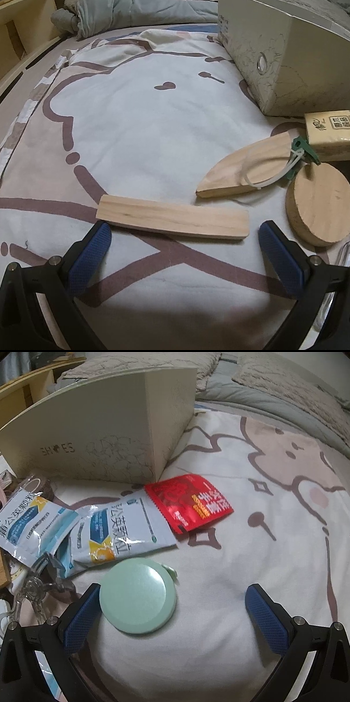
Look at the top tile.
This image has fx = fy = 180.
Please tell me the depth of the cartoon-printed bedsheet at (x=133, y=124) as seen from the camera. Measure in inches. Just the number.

6.2

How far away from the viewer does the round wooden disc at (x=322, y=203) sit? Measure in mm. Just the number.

98

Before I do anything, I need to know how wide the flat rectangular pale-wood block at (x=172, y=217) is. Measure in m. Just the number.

0.019

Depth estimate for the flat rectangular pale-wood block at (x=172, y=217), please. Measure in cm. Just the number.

10.3

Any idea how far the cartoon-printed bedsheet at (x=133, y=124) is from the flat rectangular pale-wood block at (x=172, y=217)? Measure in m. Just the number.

0.099

